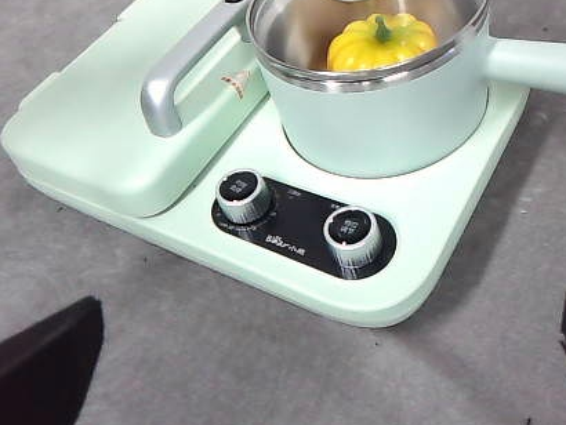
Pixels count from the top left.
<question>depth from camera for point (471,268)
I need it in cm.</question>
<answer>41.9 cm.</answer>
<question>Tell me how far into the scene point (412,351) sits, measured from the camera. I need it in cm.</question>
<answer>39.6 cm.</answer>
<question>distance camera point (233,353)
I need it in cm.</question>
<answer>42.8 cm.</answer>
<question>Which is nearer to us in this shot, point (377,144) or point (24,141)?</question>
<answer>Point (377,144).</answer>
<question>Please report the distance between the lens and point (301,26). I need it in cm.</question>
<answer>43.2 cm.</answer>
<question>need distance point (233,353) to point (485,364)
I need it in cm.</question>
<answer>16.3 cm.</answer>
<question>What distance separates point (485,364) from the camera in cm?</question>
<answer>37.8 cm.</answer>
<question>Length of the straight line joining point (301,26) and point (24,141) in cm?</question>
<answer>22.7 cm.</answer>
